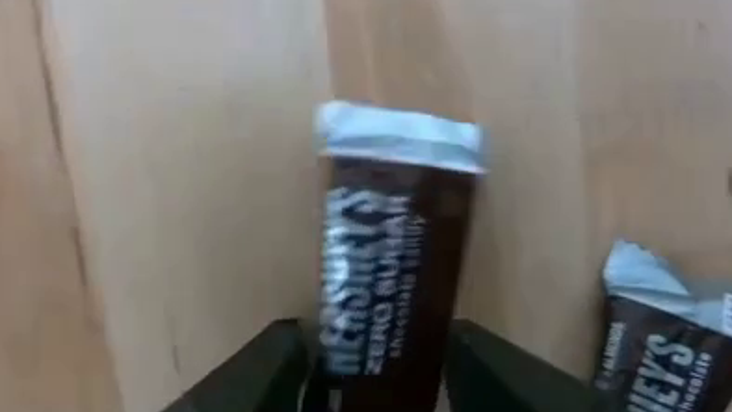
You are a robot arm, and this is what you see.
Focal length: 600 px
Seen from the camera, pixel (576,143) lies at a depth of 11.0 cm.
Relative to the camera, the dark brown candy at (381,336) sits at a depth of 8.9 cm.
The z-distance from the camera to pixel (513,396) is 7.6 cm.
The camera sees pixel (589,141) at a depth of 11.0 cm.
